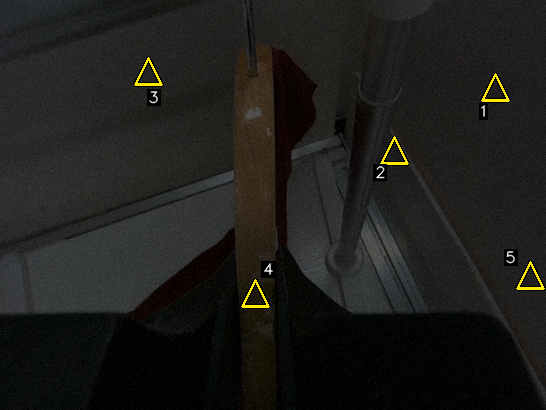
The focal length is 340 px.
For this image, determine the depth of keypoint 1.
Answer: About 0.264 metres.
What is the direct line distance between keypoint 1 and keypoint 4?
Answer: That's roughly 0.270 metres.
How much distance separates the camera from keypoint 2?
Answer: Somewhere near 0.465 metres.
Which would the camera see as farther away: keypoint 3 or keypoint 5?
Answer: Farther: keypoint 3
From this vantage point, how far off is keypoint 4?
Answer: 0.104 metres from the camera.
